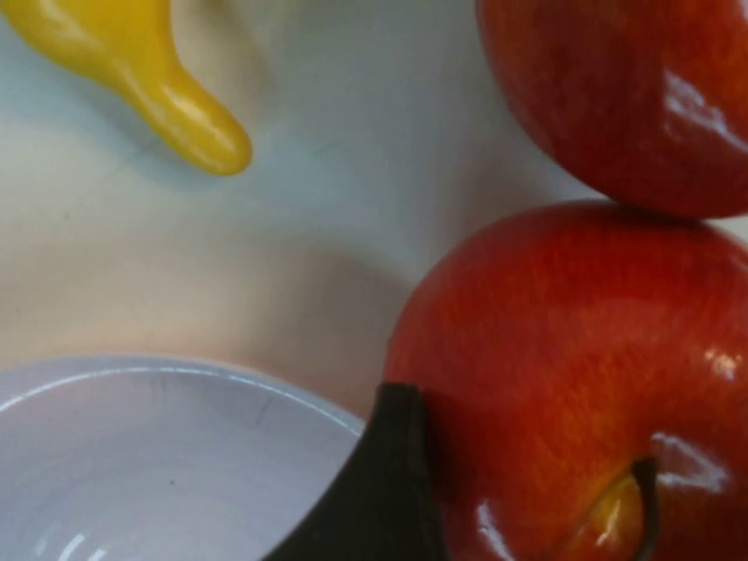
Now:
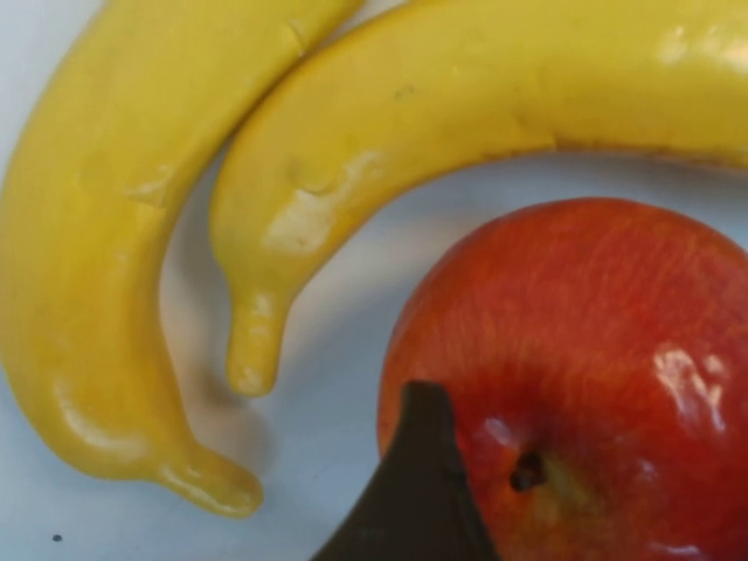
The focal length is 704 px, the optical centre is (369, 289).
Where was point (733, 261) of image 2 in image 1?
out of view
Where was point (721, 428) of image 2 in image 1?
out of view
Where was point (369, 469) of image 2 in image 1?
[381, 156]
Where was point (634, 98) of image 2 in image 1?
out of view
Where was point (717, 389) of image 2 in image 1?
out of view
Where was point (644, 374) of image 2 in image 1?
out of view
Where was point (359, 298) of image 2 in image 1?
out of view
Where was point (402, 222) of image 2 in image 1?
out of view
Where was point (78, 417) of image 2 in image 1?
out of view
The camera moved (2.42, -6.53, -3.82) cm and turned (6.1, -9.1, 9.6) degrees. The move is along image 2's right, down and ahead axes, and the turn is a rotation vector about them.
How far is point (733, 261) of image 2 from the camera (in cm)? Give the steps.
Match in image 1: out of view, so can't triangulate
Estimated depth ≈ 11.3 cm
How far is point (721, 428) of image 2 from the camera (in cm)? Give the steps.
Match in image 1: out of view, so can't triangulate
Estimated depth ≈ 10.2 cm
